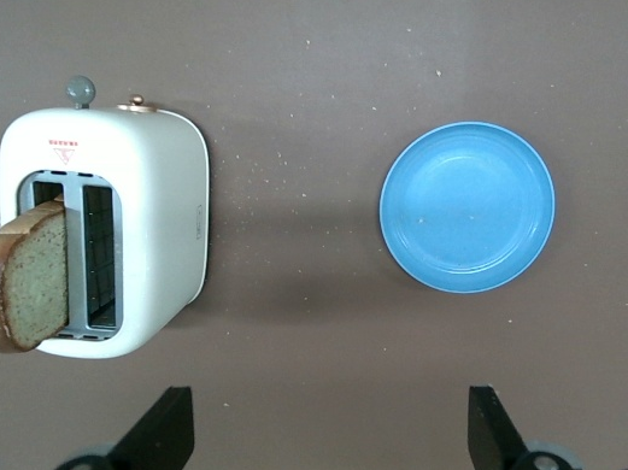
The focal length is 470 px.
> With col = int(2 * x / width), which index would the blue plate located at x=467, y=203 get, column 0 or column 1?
column 1
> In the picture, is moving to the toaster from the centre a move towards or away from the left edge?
towards
